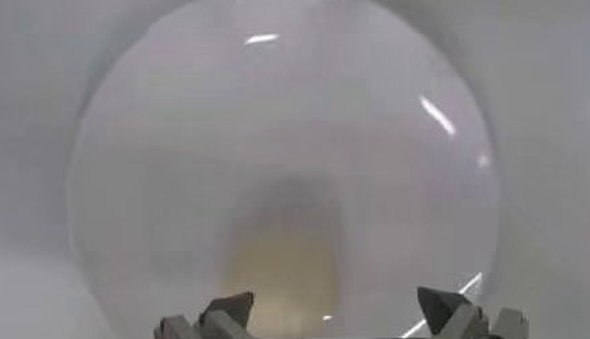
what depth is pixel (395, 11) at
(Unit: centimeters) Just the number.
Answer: 38.4
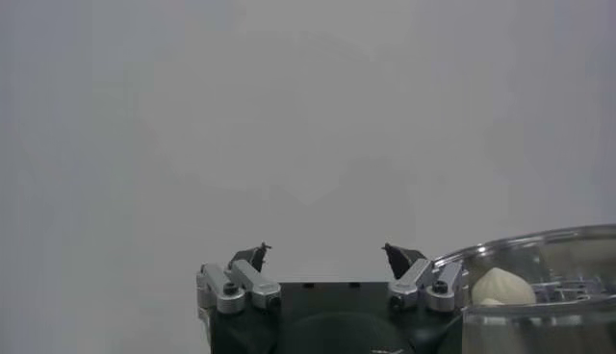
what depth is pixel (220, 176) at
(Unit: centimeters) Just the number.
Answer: 65.0
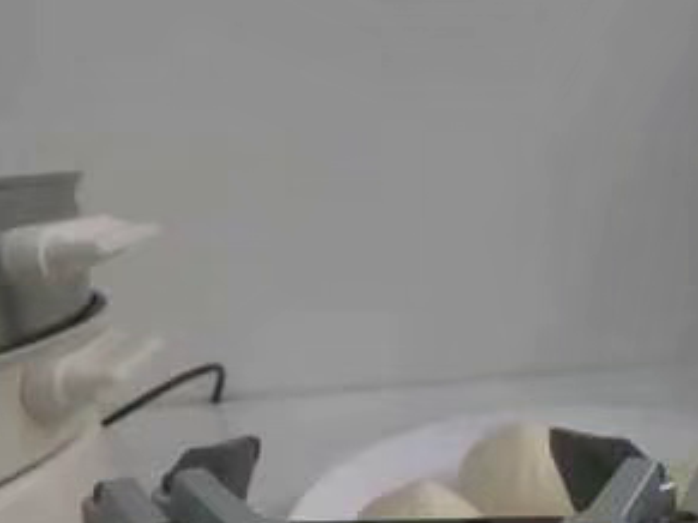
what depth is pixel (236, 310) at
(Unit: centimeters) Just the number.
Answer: 71.5
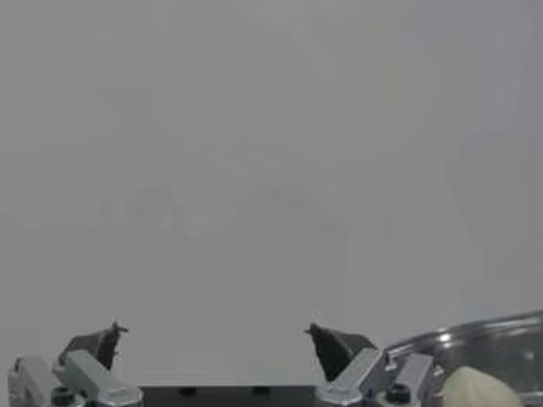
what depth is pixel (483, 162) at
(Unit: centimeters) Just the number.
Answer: 72.7
